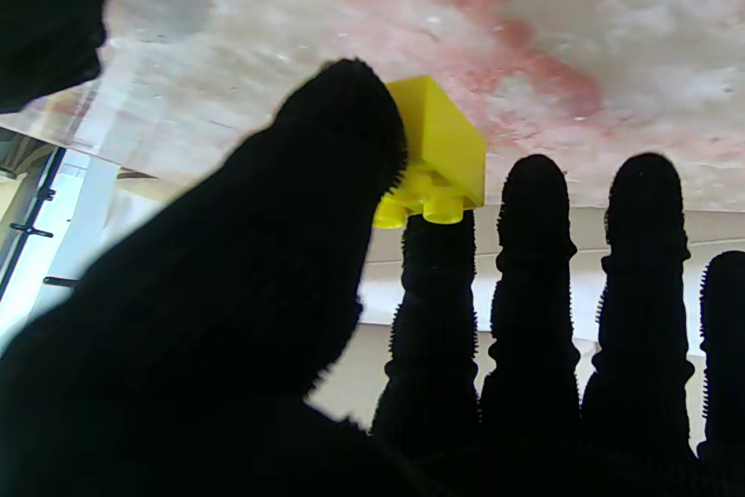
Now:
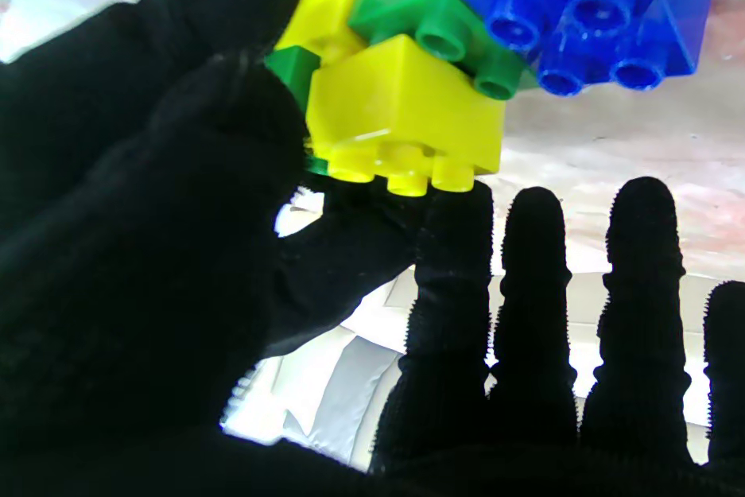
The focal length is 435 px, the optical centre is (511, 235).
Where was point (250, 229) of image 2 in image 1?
on the gripper
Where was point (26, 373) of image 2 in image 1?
on the gripper
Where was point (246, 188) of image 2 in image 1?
on the gripper
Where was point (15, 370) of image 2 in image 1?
on the gripper
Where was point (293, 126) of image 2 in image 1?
on the gripper
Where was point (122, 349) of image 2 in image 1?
on the gripper
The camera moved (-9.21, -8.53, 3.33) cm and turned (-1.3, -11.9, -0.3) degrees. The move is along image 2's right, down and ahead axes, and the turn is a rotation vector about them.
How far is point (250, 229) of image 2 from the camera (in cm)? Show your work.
In image 1: it moves with the camera, so can't triangulate
Depth by eye: about 6.2 cm
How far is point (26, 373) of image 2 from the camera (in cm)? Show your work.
In image 1: it moves with the camera, so can't triangulate
Depth by eye: about 4.4 cm
